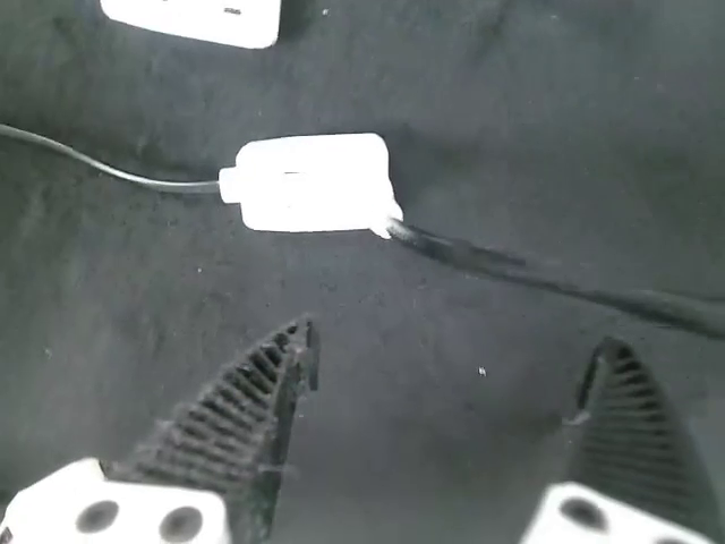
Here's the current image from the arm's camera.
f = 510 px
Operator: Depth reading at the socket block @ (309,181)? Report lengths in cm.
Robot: 17.1 cm
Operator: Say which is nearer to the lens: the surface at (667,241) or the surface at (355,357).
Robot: The surface at (667,241)
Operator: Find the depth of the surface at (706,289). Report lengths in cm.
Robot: 19.9 cm
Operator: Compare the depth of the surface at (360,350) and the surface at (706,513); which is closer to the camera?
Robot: The surface at (706,513)
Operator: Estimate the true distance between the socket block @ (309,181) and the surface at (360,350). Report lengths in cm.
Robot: 8.2 cm
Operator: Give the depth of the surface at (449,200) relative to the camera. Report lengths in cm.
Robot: 18.6 cm
